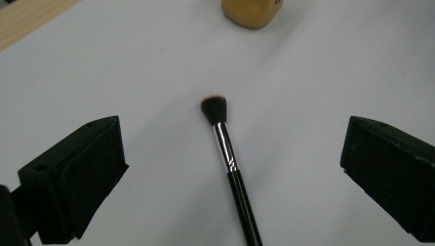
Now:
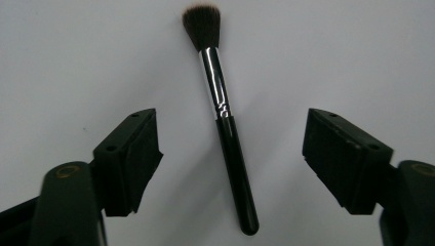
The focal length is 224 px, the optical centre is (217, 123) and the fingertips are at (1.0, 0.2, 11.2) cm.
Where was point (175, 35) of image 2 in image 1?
[195, 115]
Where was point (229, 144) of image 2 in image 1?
[238, 190]
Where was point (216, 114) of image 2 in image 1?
[227, 169]
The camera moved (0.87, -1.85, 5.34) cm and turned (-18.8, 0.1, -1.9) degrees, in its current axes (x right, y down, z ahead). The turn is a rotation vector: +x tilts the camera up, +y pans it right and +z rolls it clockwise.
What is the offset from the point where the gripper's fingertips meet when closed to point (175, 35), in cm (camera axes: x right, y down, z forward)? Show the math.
Same point in image 1: (195, 115)
Lens distortion: small
With the camera's turn undone = (195, 115) rotated by (18.8, -0.1, 1.9) degrees = (195, 37)
Parallax in x = 195 - 175 = 20 px
Pixels from centre = 195 - 217 = -22 px
Depth = (focal length · move right - pixels from centre · move ahead) / parallax = (224 · 0.87 - (-22) · 5.34) / 20 = (194.88 - (-117.48)) / 20 = 312.36 / 20 = 15.6 cm
Right of the camera = (x - centre x) · depth / focal length = (175 - 217) · 15.6 / 224 = -2.9 cm
Down from the camera = (y - centre y) · depth / focal length = (35 - 123) · 15.6 / 224 = -6.1 cm
From the fingertips = (right, down, depth) - fingertips = (-2.9, -6.1, 15.6) - (1.0, 0.2, 11.2) = (-3.9, -6.3, 4.4) cm
Between the fingers? no
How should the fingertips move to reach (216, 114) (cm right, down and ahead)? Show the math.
Same point in image 1: (227, 169)
Lens distortion: small
With the camera's turn undone = (227, 169) rotated by (18.8, -0.1, 1.9) degrees = (226, 95)
Parallax in y = 95 - 114 = -19 px
Pixels from centre = 95 - 123 = -28 px
Depth = (focal length · move down - pixels from centre · move ahead) / parallax = (224 · (-1.85) - (-28) · 5.34) / (-19) = (-414.4 - (-149.52)) / (-19) = -264.88 / (-19) = 13.9 cm
Right of the camera = (x - centre x) · depth / focal length = (216 - 217) · 13.9 / 224 = -0.1 cm
Down from the camera = (y - centre y) · depth / focal length = (114 - 123) · 13.9 / 224 = -0.6 cm
From the fingertips = (right, down, depth) - fingertips = (-0.1, -0.6, 13.9) - (1.0, 0.2, 11.2) = (-1.1, -0.8, 2.7) cm
Between the fingers? no
